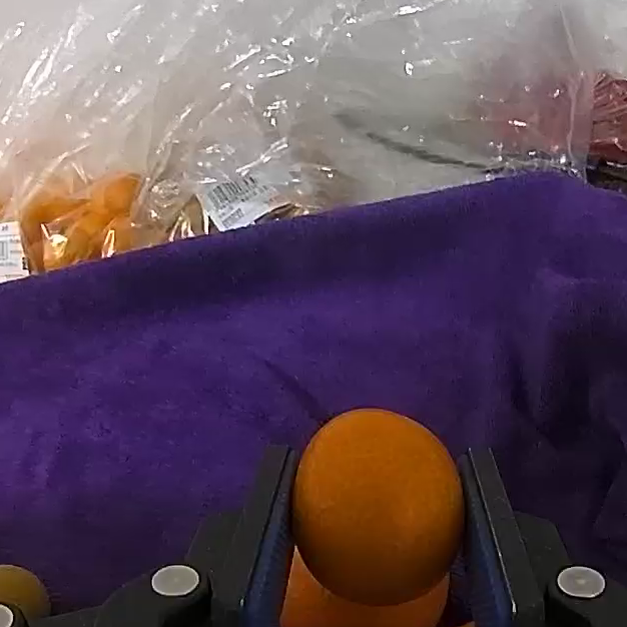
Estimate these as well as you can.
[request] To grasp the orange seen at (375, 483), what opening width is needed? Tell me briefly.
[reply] The width across the orange seen at (375, 483) works out to 2.9 centimetres.
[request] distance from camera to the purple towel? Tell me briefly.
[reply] The distance between the lens and the purple towel is 23.4 centimetres.
